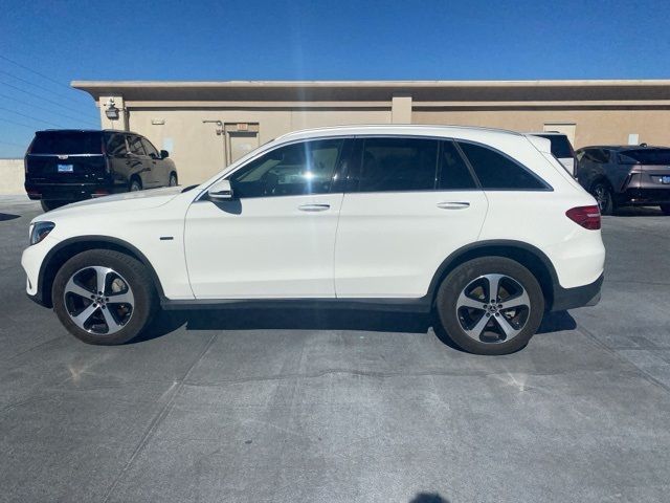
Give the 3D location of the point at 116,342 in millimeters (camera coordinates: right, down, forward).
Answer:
(-1806, 749, 3818)

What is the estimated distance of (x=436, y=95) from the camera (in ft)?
52.8

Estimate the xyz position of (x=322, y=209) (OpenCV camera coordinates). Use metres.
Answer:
(-0.09, -0.33, 3.61)

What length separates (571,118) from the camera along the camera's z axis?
642 inches

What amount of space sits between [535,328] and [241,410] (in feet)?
7.65

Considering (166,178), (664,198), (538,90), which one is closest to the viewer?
(664,198)

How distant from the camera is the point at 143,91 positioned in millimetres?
16141

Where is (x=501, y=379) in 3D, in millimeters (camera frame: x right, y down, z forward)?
(1196, 919, 3307)

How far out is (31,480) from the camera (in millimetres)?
2283

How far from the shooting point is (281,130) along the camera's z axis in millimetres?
16688

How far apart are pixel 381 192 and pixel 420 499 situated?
2200mm

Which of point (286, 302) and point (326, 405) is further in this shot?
point (286, 302)

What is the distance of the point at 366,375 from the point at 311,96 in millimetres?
14355

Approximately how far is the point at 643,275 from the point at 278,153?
520 cm

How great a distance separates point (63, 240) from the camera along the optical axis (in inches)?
146

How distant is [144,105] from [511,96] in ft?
42.2

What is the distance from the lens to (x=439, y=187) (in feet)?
12.0

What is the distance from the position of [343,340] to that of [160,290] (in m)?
1.58

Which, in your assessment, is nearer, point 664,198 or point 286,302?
point 286,302

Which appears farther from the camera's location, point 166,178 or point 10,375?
point 166,178

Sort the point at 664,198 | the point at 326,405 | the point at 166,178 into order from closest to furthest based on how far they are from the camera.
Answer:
1. the point at 326,405
2. the point at 664,198
3. the point at 166,178

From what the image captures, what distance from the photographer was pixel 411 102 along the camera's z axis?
16.1 meters

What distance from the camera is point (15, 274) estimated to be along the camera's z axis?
6102 mm
